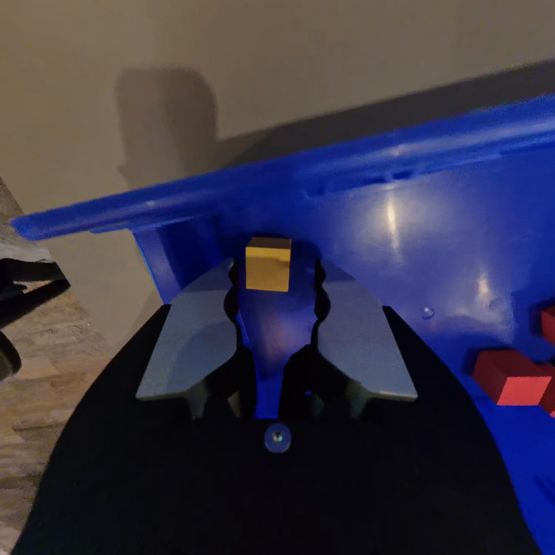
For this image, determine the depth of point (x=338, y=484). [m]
~0.043 m
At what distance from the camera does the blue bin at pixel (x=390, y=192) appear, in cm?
~13.3 cm
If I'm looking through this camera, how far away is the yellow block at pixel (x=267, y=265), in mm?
~129 mm
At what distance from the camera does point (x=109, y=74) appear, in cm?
~12.0 cm
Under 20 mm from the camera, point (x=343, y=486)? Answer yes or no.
no
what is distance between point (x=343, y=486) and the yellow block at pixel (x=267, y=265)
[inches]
~3.9 in
